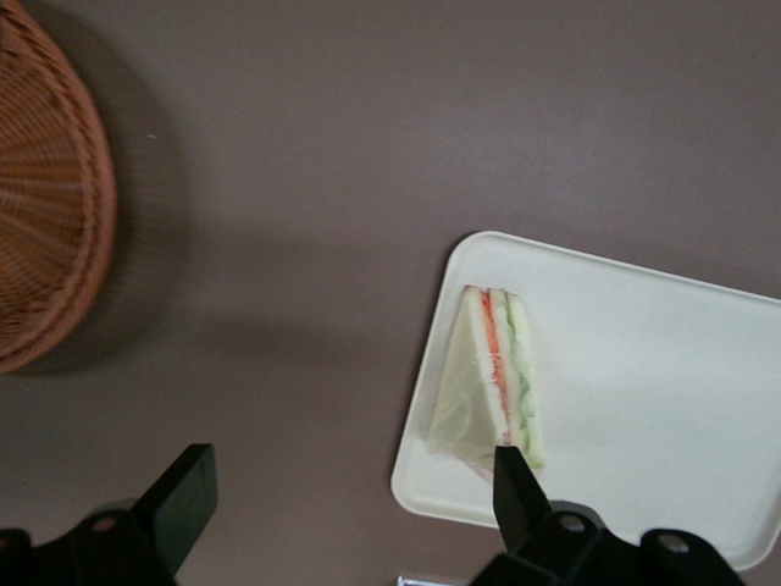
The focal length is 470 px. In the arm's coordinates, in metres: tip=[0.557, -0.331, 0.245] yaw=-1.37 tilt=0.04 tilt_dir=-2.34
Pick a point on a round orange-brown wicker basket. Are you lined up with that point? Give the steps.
Round orange-brown wicker basket: at (48, 206)
Where the gripper would land: (371, 305)
Offset right in the image ≈ -0.245 m
Offset up in the image ≈ 0.086 m
Image right, in the arm's axes = (cos(yaw), sin(yaw)) = (cos(-1.37), sin(-1.37)) = (0.199, -0.980)
Image up, in the arm's axes = (-sin(yaw), cos(yaw)) = (0.980, 0.199)
Move = offset right · image right + offset up · image up = -0.245 · (0.199, -0.980) + 0.086 · (0.980, 0.199) = (0.036, 0.257) m
Goal = tip + move = (0.557, -0.331) + (0.036, 0.257) = (0.593, -0.074) m
Length of the move = √(0.036² + 0.257²) = 0.260 m
Lined up (within 0.02 m)? 0.260 ≥ 0.02, so no
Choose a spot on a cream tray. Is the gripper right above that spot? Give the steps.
Cream tray: at (648, 391)
Where the gripper would land: (371, 305)
Offset right in the image ≈ 0.246 m
Offset up in the image ≈ -0.084 m
Image right, in the arm's axes = (cos(yaw), sin(yaw)) = (cos(-1.37), sin(-1.37)) = (0.199, -0.980)
Image up, in the arm's axes = (-sin(yaw), cos(yaw)) = (0.980, 0.199)
Move = offset right · image right + offset up · image up = 0.246 · (0.199, -0.980) + (-0.084) · (0.980, 0.199) = (-0.033, -0.258) m
Goal = tip + move = (0.557, -0.331) + (-0.033, -0.258) = (0.524, -0.589) m
Length of the move = √((-0.033)² + (-0.258)²) = 0.260 m
Lined up (within 0.02 m)? 0.260 ≥ 0.02, so no
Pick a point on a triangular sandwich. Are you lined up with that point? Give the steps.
Triangular sandwich: at (494, 386)
Where the gripper would land: (371, 305)
Offset right in the image ≈ 0.089 m
Offset up in the image ≈ -0.047 m
Image right, in the arm's axes = (cos(yaw), sin(yaw)) = (cos(-1.37), sin(-1.37)) = (0.199, -0.980)
Image up, in the arm's axes = (-sin(yaw), cos(yaw)) = (0.980, 0.199)
Move = offset right · image right + offset up · image up = 0.089 · (0.199, -0.980) + (-0.047) · (0.980, 0.199) = (-0.028, -0.097) m
Goal = tip + move = (0.557, -0.331) + (-0.028, -0.097) = (0.529, -0.428) m
Length of the move = √((-0.028)² + (-0.097)²) = 0.101 m
Lined up (within 0.02 m)? 0.101 ≥ 0.02, so no
